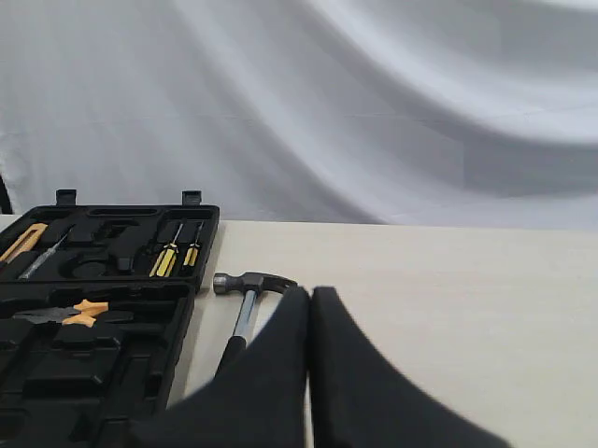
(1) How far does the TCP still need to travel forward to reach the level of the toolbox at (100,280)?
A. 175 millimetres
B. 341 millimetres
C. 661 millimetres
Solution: B
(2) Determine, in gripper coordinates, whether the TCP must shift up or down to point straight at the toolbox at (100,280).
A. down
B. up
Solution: A
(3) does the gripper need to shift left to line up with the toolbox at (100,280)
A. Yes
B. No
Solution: A
